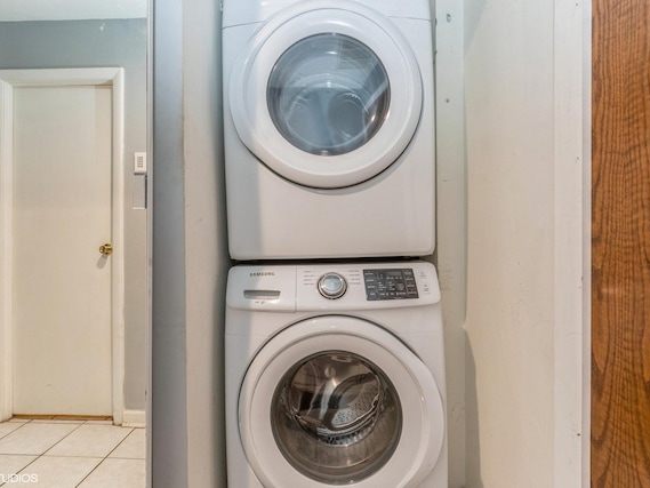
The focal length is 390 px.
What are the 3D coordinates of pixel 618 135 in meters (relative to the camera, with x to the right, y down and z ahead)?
(0.48, -0.18, 0.65)

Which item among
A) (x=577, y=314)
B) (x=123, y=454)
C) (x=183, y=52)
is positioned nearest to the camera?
(x=577, y=314)

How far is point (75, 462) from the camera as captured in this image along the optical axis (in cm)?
160

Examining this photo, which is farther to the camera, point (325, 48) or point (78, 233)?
point (78, 233)

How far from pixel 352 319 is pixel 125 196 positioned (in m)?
1.49

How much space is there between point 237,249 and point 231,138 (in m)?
0.33

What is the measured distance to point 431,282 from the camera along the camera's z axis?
111 centimetres

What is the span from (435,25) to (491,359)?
3.61ft

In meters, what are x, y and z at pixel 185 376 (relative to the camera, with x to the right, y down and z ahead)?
(-0.31, 0.30, 0.85)

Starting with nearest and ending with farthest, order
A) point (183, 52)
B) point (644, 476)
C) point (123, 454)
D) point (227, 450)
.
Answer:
point (644, 476) < point (183, 52) < point (227, 450) < point (123, 454)

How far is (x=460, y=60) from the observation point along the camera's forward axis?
133 cm

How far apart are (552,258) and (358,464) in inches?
28.5

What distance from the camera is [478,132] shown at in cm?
120

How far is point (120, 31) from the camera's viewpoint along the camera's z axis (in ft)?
6.36

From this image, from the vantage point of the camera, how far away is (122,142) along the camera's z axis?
1.93 m

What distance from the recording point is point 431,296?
3.55ft

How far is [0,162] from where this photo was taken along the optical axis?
75.4 inches

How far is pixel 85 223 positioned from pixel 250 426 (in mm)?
1520

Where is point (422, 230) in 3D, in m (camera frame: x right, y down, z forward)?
(0.28, -0.04, 1.14)

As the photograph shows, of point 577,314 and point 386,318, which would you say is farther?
point 386,318

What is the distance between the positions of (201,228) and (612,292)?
2.87 feet

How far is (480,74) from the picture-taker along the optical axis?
1.18 metres
